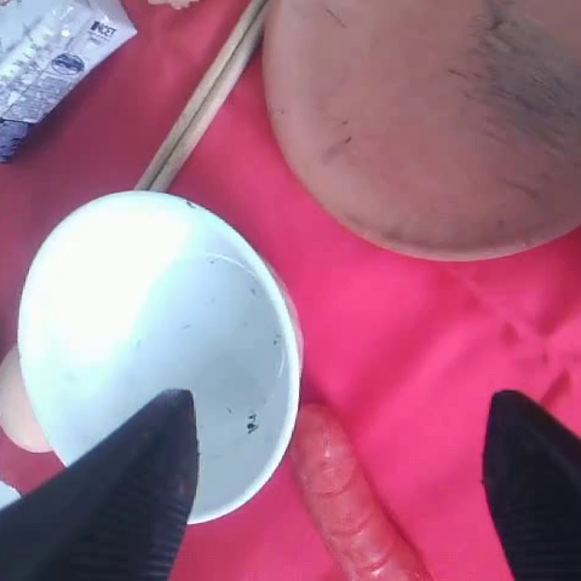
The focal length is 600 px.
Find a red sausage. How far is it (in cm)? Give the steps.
Pixel: (358, 533)
Edges: (316, 523), (371, 490)
Size in the image = sqrt((371 - 316)^2 + (523 - 490)^2) = 64 px
Actual size ≈ 2.5 cm
Depth = focal length * actual size / size in the image = 600 * 2.5 / 64 = 23.4 cm
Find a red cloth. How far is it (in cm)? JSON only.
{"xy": [576, 323], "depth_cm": 21.8}
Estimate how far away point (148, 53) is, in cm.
27.0
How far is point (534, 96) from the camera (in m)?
0.210
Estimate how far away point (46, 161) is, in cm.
29.8
